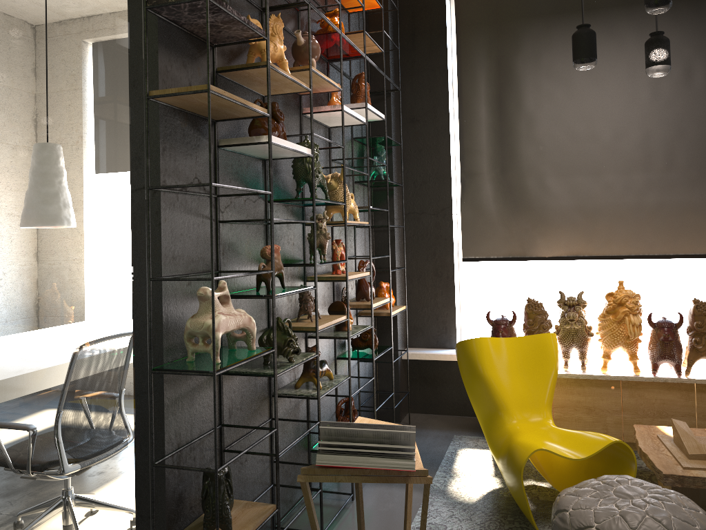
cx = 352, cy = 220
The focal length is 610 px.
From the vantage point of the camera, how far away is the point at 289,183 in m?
3.48

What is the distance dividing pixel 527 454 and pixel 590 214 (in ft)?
7.84

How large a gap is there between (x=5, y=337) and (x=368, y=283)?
2.76m

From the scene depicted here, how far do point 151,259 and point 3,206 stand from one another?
2.19 ft

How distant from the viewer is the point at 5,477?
67.4 inches

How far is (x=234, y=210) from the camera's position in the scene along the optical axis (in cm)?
287

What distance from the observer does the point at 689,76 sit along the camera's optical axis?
4673mm

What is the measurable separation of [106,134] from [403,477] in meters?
1.73

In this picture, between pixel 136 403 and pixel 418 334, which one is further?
pixel 418 334

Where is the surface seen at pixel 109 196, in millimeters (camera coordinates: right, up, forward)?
(-860, 86, 2153)

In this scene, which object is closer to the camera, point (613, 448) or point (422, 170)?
point (613, 448)

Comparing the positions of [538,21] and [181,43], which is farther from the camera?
[538,21]

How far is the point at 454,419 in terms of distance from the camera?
5.07m

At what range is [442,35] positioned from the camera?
526cm

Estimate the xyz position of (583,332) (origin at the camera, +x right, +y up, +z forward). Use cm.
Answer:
(162, -79, 430)

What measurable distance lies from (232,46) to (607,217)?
3.31 meters

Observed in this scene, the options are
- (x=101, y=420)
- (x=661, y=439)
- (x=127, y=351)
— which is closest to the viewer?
(x=101, y=420)

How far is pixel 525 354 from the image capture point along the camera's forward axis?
381 centimetres

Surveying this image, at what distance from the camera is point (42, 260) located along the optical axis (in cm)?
186

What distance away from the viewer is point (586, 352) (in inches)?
171

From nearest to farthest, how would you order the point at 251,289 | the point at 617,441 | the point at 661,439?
the point at 251,289 → the point at 617,441 → the point at 661,439

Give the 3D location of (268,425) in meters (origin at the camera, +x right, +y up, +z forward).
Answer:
(-0.43, -1.05, 3.13)

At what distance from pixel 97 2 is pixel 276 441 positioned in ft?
6.08
